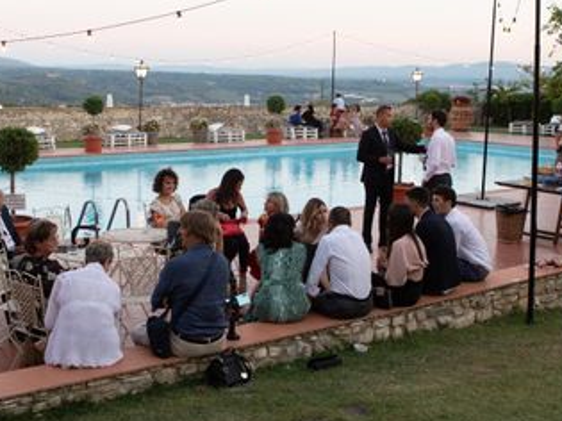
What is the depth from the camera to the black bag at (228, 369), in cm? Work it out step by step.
Opposite edges: (204, 372), (253, 372)
True span across the view ≈ 29.5 cm
Span in the image = 253 - 204 = 49 px
Focal length ≈ 800 px
Distance from the camera = focal length × true span / span in the image = 800 × 29.5 / 49 = 481.6 cm
